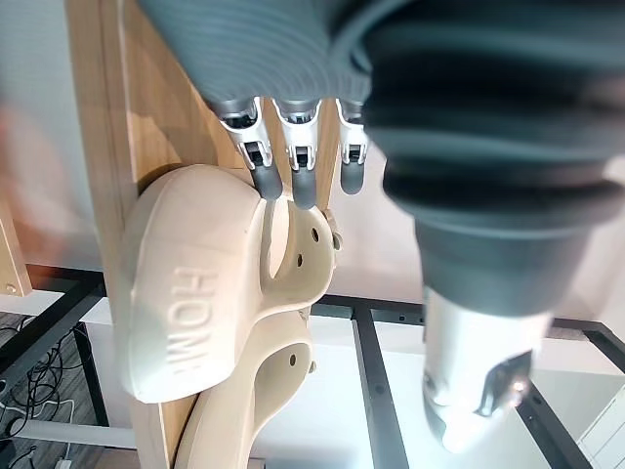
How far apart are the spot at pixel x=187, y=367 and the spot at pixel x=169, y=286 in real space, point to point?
About 0.9 inches

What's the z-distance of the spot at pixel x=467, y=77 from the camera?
About 1.5 inches

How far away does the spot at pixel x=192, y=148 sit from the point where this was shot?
About 3.7 inches

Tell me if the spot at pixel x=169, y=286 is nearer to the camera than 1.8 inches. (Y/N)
N

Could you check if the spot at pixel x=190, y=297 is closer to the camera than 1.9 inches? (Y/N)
N

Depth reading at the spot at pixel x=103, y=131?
About 2.9 inches

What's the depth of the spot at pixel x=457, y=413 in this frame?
About 2.9 inches

